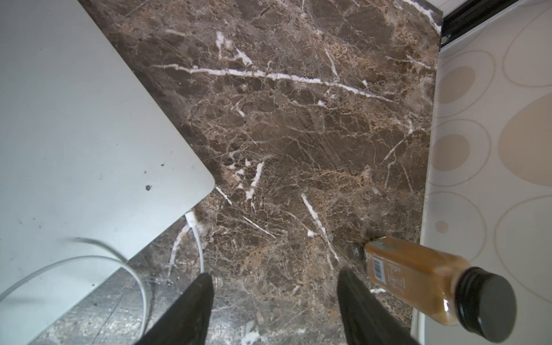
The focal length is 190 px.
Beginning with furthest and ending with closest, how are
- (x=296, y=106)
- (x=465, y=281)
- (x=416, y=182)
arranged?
(x=416, y=182) → (x=296, y=106) → (x=465, y=281)

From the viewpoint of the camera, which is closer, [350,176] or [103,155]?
[103,155]

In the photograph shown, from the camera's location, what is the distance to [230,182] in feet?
0.63

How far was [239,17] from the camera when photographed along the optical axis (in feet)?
0.68

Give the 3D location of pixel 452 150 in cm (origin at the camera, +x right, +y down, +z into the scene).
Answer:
(28.4, -3.0, 30.9)

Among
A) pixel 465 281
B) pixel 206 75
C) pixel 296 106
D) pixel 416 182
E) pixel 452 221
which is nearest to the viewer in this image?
pixel 465 281

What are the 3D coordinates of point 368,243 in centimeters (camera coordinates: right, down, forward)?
(10.9, 7.9, 22.6)

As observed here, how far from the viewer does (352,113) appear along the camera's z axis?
0.24 meters

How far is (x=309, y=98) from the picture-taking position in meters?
0.23

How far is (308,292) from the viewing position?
0.21 metres

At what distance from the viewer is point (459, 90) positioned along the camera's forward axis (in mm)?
319

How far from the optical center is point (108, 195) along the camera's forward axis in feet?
0.50

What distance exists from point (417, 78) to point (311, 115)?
0.18m

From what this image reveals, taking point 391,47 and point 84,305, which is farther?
point 391,47

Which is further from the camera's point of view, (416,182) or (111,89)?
(416,182)

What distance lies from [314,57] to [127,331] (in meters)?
0.31

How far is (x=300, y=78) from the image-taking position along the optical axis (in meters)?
0.22

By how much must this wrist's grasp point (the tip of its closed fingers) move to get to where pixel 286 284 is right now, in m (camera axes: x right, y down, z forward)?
(0.011, 0.060, 0.106)

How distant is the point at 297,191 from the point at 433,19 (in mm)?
333

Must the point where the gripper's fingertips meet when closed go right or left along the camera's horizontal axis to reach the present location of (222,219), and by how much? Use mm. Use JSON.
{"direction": "left", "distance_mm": 52}

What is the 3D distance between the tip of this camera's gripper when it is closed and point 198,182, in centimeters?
11.0

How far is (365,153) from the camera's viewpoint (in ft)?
0.79

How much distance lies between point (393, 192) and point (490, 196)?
13.3 centimetres

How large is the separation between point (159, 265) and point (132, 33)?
19.7cm

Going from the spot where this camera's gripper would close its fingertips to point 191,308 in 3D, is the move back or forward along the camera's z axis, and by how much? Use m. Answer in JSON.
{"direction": "back", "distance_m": 0.022}

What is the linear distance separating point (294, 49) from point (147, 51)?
5.93 inches

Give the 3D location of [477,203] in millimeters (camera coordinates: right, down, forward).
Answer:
(279, 42, 265)
